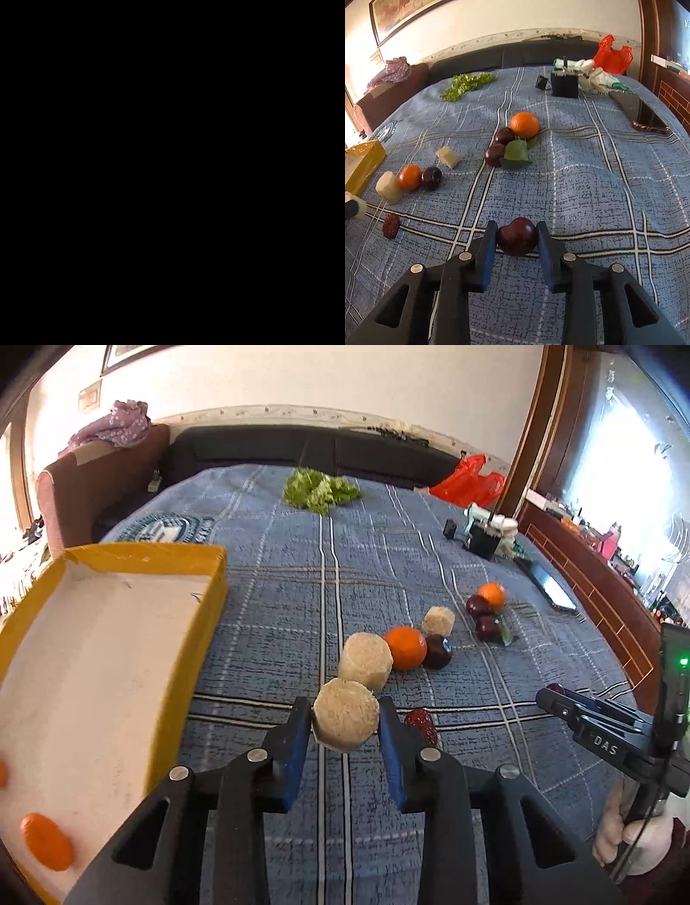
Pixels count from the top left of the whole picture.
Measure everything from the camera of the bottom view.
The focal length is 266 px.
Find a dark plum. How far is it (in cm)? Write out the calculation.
Pixel: (438, 651)
Endpoints: (436, 670), (440, 634)
Apparent size = sqrt((440 - 436)^2 + (670 - 634)^2) = 36 px
Actual size ≈ 2.9 cm
Depth = focal length * actual size / apparent size = 266 * 2.9 / 36 = 21.4 cm
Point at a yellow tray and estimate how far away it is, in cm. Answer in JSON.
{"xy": [190, 638], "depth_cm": 14.2}
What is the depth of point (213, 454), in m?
1.087
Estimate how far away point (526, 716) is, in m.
0.191
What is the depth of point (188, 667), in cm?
13.8
